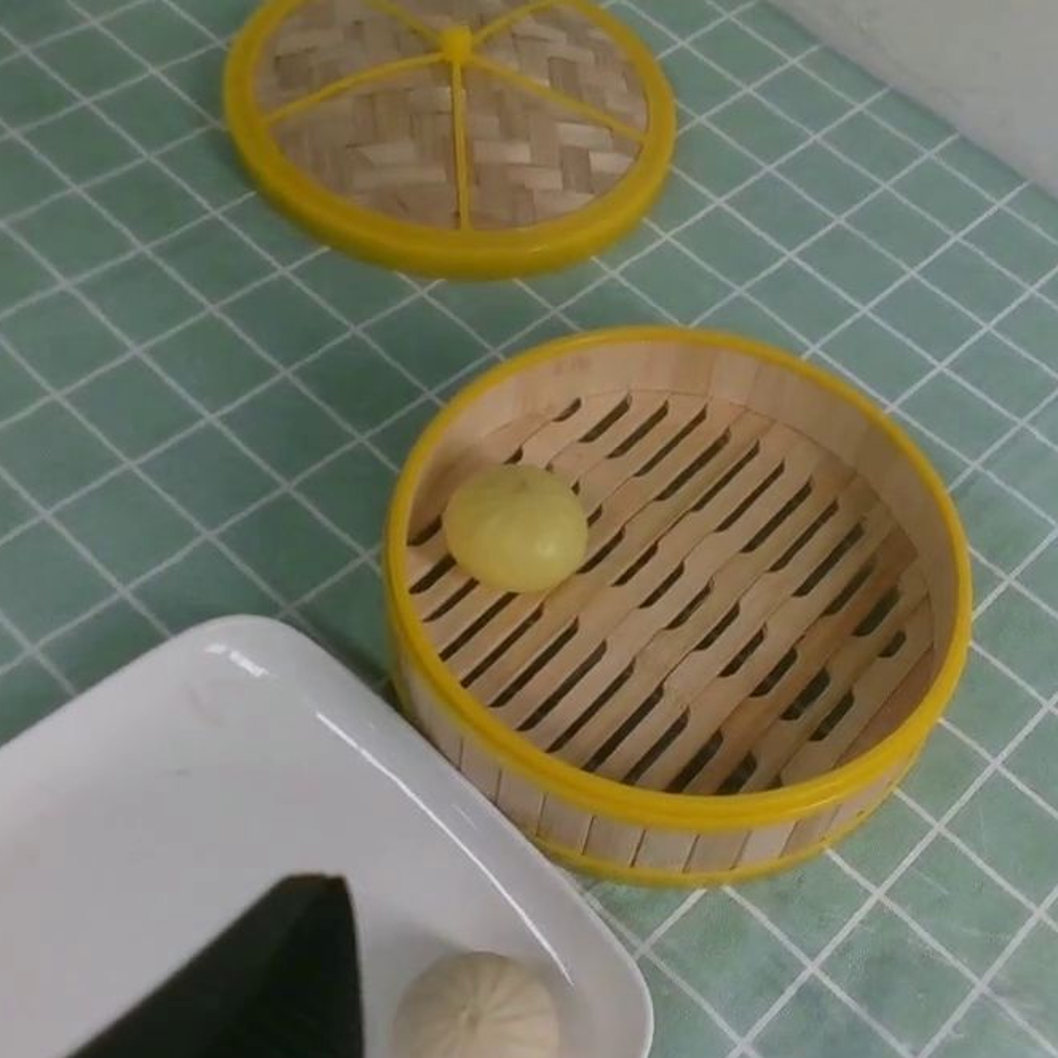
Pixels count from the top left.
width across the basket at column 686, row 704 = 9.0 inches
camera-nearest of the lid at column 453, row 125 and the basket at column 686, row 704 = the basket
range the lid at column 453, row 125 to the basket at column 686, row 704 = 13.2 inches
